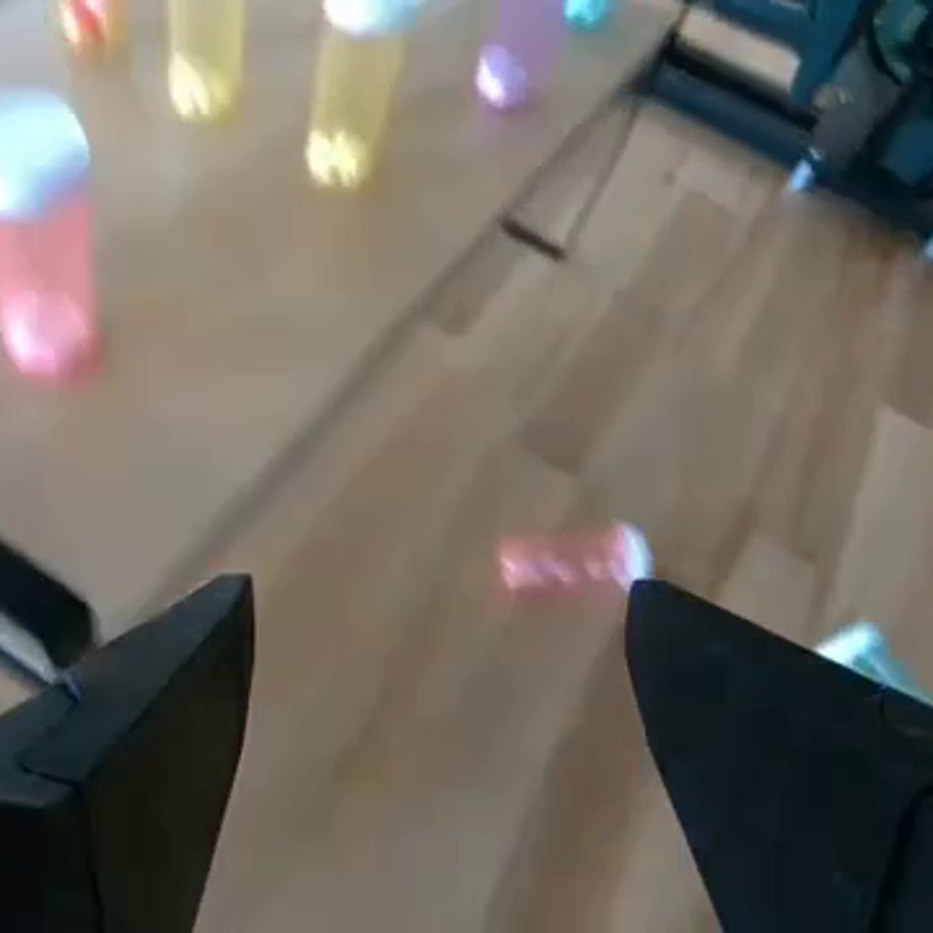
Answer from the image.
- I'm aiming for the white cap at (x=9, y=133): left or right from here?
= left
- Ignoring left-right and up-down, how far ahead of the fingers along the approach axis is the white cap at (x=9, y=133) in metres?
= 0.080
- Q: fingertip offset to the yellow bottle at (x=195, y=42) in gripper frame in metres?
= left 0.068; up 0.092; forward 0.190
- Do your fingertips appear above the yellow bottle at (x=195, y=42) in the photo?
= no
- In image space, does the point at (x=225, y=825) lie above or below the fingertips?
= below
